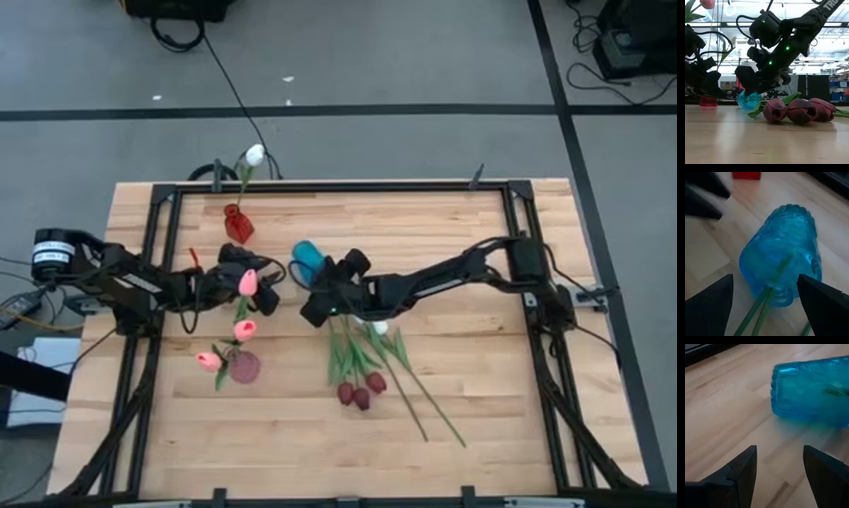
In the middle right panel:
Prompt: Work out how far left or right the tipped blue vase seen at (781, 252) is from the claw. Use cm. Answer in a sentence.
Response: In the left-right direction, the tipped blue vase seen at (781, 252) is displaced from the claw by 1.1 centimeters right.

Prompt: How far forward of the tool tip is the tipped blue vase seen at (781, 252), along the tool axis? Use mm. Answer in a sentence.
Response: Along the tool axis, the tipped blue vase seen at (781, 252) sits beyond the tool tip by 11 millimeters.

